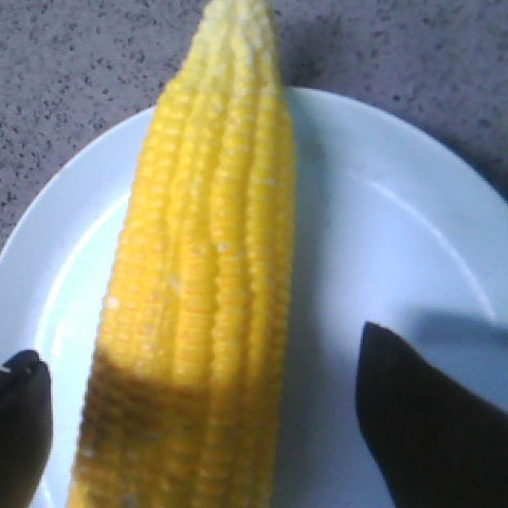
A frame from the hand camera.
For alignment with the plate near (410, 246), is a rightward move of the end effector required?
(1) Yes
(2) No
(1)
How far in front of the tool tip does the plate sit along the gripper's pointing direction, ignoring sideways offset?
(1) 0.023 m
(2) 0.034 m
(2)
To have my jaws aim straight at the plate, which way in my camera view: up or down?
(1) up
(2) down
(1)
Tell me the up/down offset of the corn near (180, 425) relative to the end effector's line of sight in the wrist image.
0.005 m down.
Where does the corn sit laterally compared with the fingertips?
0.006 m to the left.
